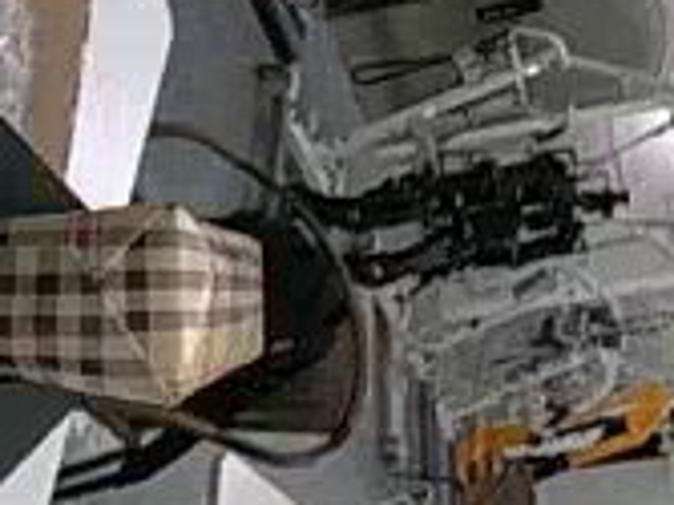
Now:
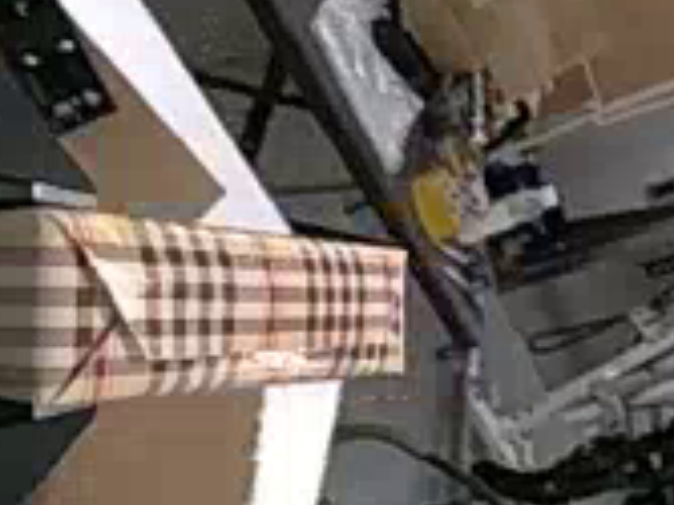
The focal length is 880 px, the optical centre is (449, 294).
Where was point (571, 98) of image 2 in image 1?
out of view
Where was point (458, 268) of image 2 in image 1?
out of view
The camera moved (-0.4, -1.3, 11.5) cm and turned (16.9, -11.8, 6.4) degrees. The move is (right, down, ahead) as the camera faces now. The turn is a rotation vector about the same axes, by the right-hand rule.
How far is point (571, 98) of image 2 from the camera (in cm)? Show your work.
Same point in image 1: out of view, so can't triangulate
Depth ≈ 372.7 cm
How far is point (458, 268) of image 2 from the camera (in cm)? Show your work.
Same point in image 1: out of view, so can't triangulate
Depth ≈ 154.2 cm
